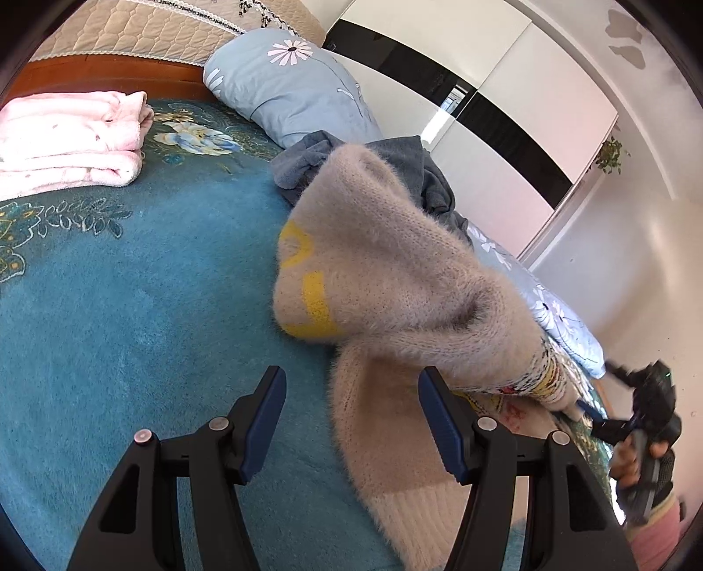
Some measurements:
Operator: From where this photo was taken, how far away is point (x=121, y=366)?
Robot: Estimated at 0.100 m.
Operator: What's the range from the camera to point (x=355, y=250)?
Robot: I'd estimate 0.147 m.
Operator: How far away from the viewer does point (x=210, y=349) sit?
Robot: Around 0.143 m.
